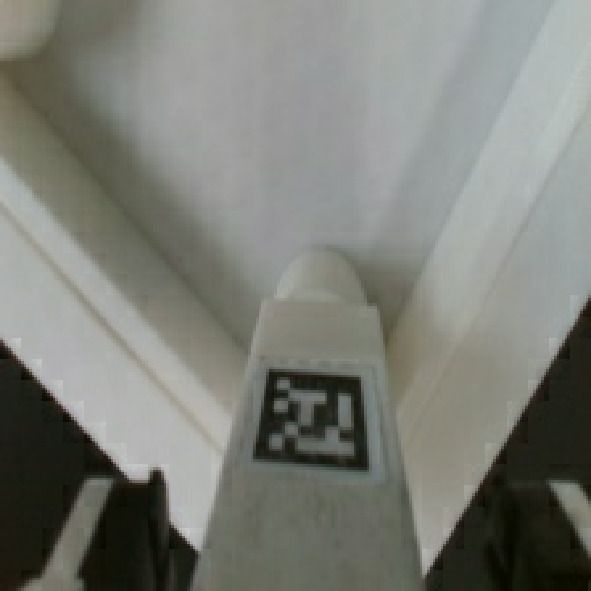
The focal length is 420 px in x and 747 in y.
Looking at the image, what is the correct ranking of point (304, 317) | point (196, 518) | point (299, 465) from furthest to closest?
point (196, 518) > point (304, 317) > point (299, 465)

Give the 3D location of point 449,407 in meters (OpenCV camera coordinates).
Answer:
(0.040, 0.018, 0.113)

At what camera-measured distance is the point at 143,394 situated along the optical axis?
0.393 feet

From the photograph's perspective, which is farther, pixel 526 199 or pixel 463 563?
pixel 463 563

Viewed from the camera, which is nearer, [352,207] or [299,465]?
[299,465]

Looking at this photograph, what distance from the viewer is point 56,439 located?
0.159m

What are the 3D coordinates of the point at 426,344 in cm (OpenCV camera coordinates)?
(3.4, 0.8, 11.2)

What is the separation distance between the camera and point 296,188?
0.132 metres

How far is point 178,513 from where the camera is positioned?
125 millimetres

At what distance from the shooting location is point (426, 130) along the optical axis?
0.126 m

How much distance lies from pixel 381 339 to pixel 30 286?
96 millimetres

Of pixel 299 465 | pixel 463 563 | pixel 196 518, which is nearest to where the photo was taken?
pixel 299 465

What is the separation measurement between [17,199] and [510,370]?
0.441 feet

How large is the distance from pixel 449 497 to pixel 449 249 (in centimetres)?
4.0

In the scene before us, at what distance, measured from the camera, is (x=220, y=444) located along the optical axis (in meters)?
0.122

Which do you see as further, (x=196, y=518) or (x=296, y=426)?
(x=196, y=518)

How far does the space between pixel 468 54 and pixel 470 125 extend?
12 mm

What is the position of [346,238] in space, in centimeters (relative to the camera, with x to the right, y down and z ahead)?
(1.5, -0.9, 13.4)

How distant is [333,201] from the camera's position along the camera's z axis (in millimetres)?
132

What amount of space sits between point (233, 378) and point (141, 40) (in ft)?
0.213

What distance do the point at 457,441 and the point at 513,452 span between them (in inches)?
1.68

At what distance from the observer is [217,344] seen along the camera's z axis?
0.135 metres

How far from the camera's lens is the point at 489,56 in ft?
0.395
